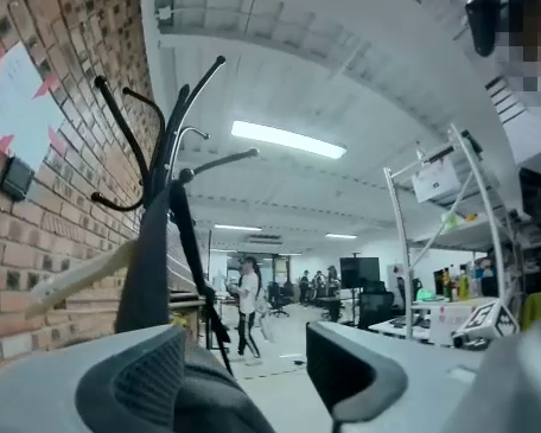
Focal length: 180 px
Camera-to-surface at [341, 170] range? Roughly is fine.
=> I'd say 286 centimetres.
What distance is the surface at [299, 354] from the camera at? Roughly is fine.
=> Its depth is about 227 centimetres.
Find the distance between the surface at [115, 304] and the camera. Roughly is fine.
=> Estimated at 70 centimetres.
Estimate depth: the surface at [274, 292]. Roughly is fine.
=> The camera is 394 centimetres from the surface at [274, 292].
